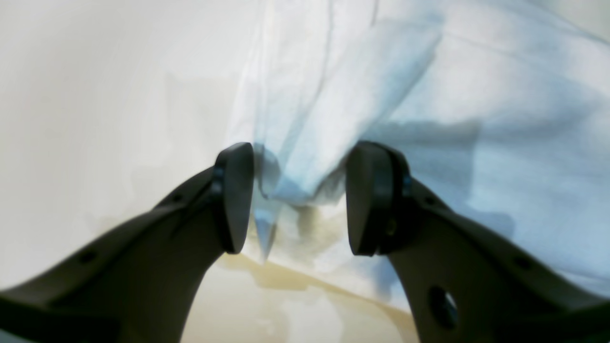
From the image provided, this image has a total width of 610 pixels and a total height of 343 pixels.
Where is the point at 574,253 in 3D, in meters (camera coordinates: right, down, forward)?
(0.119, 0.035, 0.114)

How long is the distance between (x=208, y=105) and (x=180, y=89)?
1.5 centimetres

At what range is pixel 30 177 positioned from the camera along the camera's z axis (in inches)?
5.85

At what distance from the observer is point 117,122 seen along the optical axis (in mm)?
130

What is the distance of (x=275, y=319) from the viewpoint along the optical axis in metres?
0.163

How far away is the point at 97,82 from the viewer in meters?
0.125

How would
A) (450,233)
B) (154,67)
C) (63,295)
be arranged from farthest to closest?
1. (154,67)
2. (450,233)
3. (63,295)

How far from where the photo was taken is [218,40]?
112 mm

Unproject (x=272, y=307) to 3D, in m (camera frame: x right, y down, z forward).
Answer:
(-0.023, 0.082, 0.160)

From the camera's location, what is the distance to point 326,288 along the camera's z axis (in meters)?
0.151

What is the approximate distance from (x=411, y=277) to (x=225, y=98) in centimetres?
10.5

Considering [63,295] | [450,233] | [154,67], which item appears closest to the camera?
[63,295]

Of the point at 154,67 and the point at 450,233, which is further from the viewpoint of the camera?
the point at 154,67

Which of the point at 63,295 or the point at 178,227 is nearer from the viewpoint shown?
the point at 63,295

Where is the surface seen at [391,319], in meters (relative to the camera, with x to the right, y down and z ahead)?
(0.048, 0.085, 0.152)

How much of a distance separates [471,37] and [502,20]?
0.016 meters

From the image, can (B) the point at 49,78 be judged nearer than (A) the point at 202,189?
No

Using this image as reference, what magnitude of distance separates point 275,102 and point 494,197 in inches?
4.15

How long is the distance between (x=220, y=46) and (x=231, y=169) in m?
0.059

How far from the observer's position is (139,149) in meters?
0.133

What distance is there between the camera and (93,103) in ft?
0.421

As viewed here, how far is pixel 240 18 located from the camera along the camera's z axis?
10.9cm

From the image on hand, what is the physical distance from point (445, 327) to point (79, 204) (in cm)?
19.2
